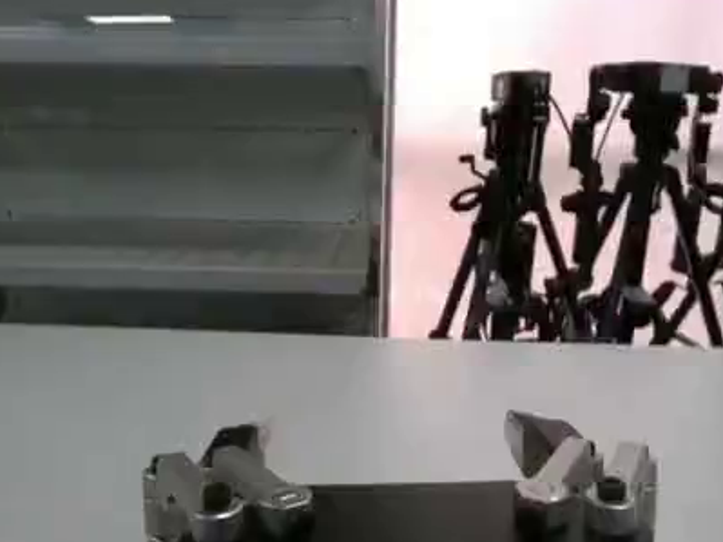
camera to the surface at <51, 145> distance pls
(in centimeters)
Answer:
136
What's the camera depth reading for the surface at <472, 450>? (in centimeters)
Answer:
37
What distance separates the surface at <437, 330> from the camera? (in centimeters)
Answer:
145
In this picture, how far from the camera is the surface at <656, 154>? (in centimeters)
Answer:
109
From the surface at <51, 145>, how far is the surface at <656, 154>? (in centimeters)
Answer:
126
